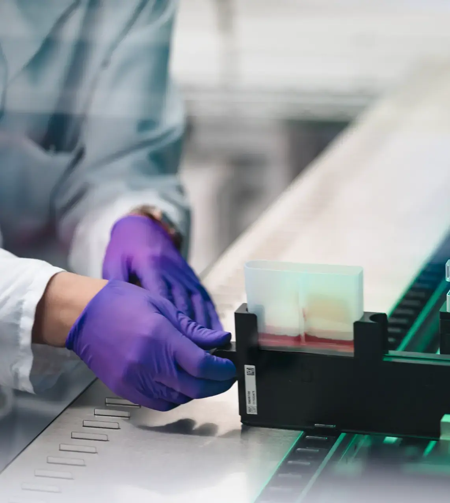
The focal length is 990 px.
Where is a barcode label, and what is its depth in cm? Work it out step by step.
Location: (251, 389)
Edges: (249, 365), (251, 413)
Apparent size = √((251 − 249)² + (413 − 365)²) = 48 px
True size ≈ 4.0 cm
Depth = focal length × true size / apparent size = 990 × 4.0 / 48 = 82.5 cm
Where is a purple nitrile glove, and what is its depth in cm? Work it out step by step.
Location: (149, 348)
Edges: (79, 317), (230, 386)
Apparent size = √((230 − 79)² + (386 − 317)²) = 166 px
True size ≈ 14.0 cm
Depth = focal length × true size / apparent size = 990 × 14.0 / 166 = 83.5 cm
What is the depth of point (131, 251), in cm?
96.9
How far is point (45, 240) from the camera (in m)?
1.096
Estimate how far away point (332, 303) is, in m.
0.780
